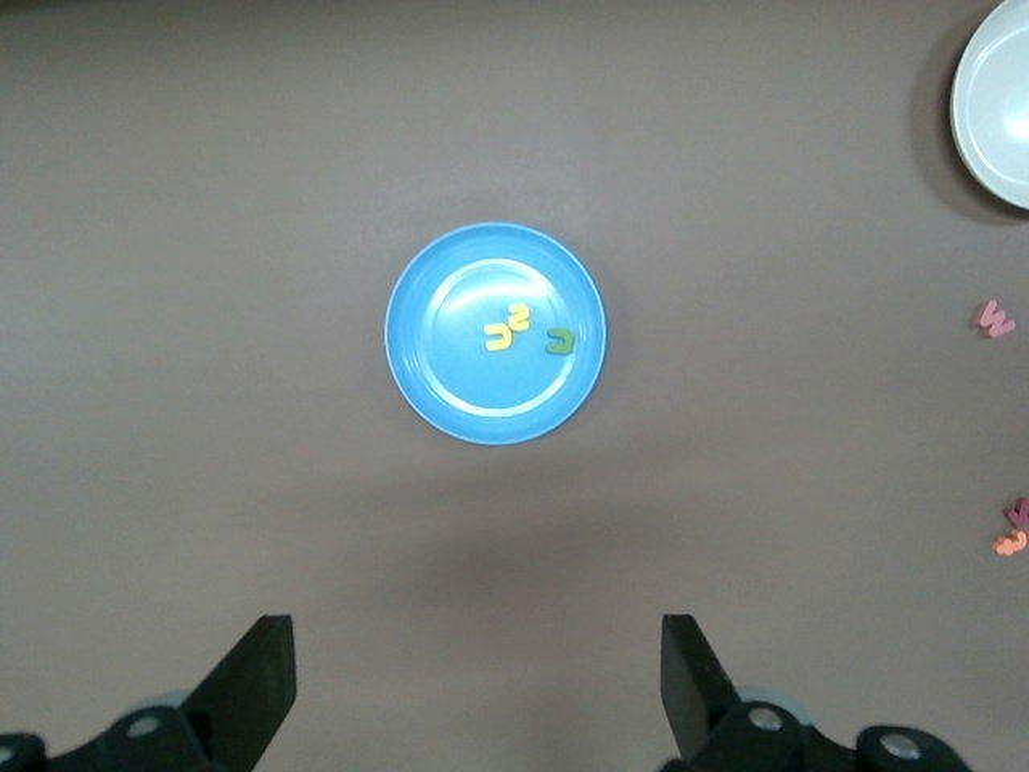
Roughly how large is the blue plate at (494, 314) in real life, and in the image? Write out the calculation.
True size: about 19.8 cm
Edge pixels: (418, 411), (573, 255)
Size in the image = sqrt((573 - 418)^2 + (411 - 255)^2) = 220 px
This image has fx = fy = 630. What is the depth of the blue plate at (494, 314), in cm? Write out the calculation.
Depth = focal length * true size / size in the image = 630 * 19.8 / 220 = 56.7 cm
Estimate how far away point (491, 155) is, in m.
0.564
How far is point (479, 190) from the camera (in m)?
0.567
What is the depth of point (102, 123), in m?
0.556
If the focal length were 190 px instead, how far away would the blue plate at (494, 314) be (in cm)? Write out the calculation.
Depth = focal length * true size / size in the image = 190 * 19.8 / 220 = 17.1 cm
